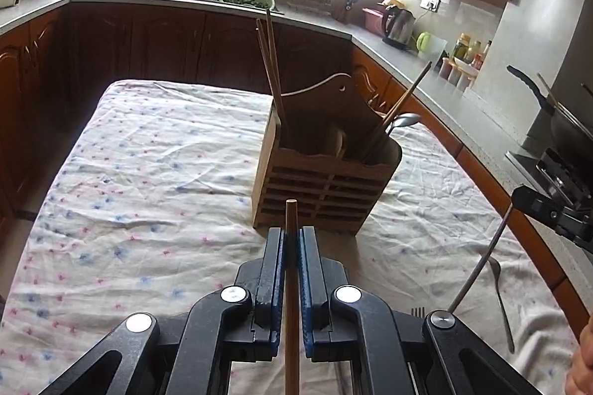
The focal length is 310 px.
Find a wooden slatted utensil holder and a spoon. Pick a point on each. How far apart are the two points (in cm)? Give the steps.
Wooden slatted utensil holder: at (337, 191), depth ≈ 34.8 cm
Spoon: at (495, 265), depth ≈ 38.9 cm
Gap in the image plane ≈ 30.7 cm
Depth gap = 38.9 - 34.8 = 4.1 cm
Distance = sqrt(gap in the image plane^2 + depth gap^2) = sqrt(30.7^2 + 4.1^2) = 31.0 cm
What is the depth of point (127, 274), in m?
0.264
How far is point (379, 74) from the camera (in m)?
1.187
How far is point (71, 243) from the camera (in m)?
0.264
